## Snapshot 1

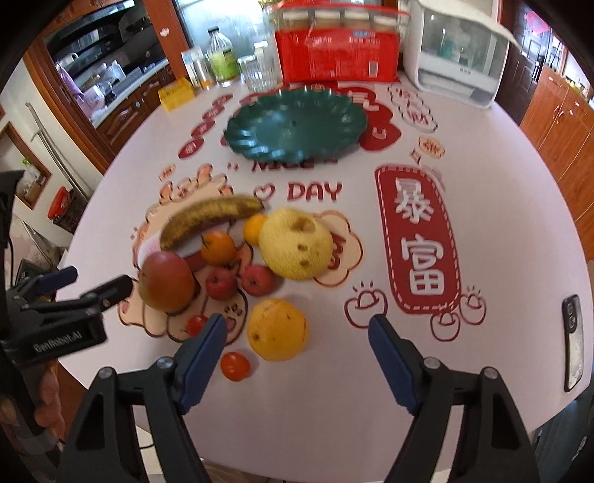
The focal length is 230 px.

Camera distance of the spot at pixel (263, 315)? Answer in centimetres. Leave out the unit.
17.6
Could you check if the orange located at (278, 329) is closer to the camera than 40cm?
yes
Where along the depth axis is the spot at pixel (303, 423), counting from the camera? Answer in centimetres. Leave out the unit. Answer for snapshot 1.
17.5
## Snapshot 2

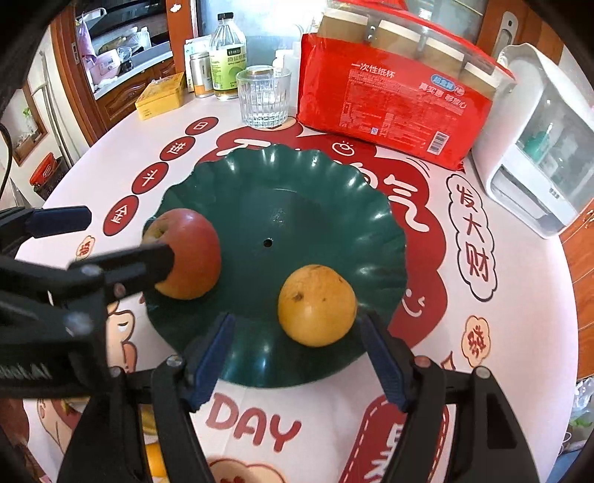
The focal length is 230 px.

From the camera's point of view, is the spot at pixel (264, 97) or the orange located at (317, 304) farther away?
spot at pixel (264, 97)
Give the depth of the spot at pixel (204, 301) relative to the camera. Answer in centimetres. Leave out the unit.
17.3
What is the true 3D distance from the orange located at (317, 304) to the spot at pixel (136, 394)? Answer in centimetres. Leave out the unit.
10.6
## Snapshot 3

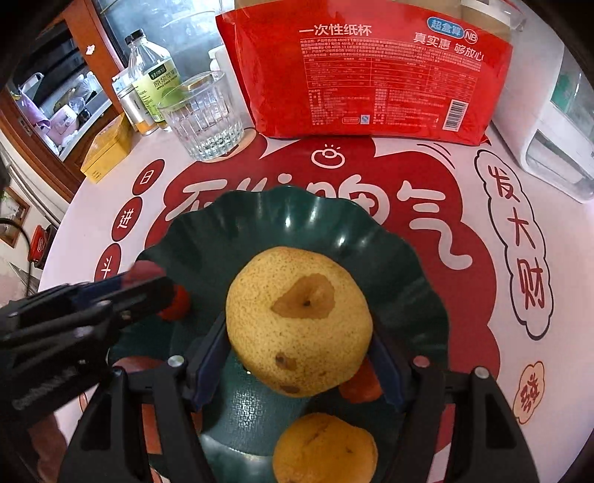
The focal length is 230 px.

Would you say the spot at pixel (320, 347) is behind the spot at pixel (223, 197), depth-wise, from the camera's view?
no
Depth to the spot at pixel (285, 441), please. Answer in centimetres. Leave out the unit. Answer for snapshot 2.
13.0
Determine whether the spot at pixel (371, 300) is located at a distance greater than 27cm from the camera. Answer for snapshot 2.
no
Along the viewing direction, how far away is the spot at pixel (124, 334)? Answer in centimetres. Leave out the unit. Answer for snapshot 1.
23.0
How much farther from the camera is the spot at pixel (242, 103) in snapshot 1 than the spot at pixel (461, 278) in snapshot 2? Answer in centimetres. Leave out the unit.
21.9
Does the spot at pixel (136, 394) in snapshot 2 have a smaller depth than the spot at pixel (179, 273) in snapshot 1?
yes
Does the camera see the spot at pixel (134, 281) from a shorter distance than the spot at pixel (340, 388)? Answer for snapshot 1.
no
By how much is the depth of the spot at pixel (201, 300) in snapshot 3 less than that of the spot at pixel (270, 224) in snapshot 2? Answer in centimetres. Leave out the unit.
5.7
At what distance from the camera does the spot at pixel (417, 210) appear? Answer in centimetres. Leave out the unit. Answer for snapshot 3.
16.8
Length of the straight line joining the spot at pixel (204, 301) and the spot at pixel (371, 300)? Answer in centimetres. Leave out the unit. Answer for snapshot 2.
13.4
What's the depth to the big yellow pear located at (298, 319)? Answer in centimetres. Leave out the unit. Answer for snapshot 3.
8.2
